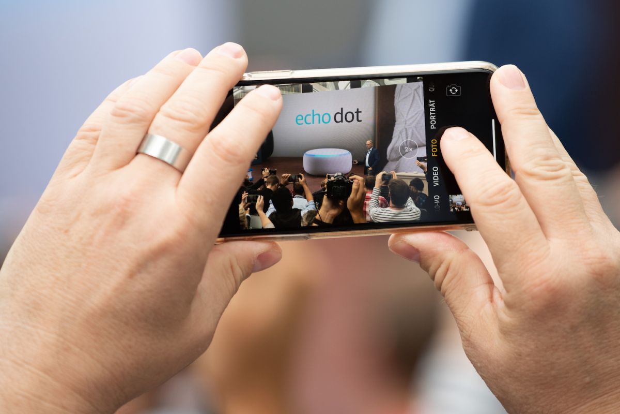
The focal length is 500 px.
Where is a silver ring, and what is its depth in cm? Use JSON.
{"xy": [165, 151], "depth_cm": 19.4}
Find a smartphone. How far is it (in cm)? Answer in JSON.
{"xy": [372, 141], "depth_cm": 24.1}
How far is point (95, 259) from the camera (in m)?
0.19
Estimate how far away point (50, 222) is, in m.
0.20
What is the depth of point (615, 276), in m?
0.20
